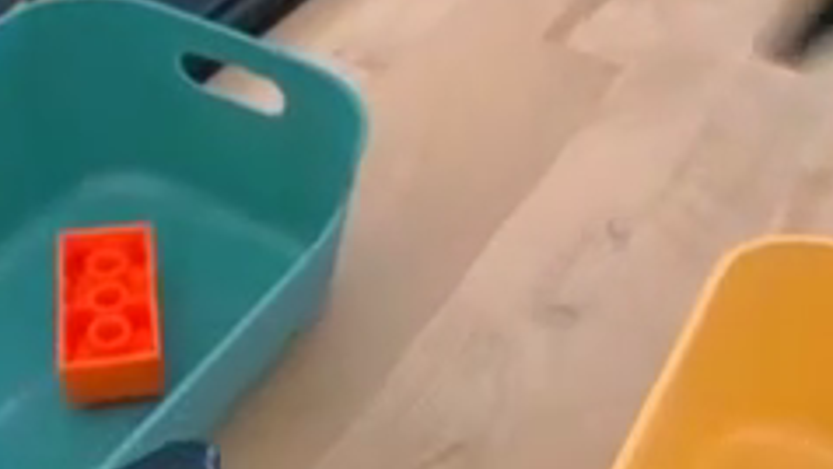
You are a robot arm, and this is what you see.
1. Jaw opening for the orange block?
1.3 inches.
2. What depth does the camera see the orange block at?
15.2 inches.
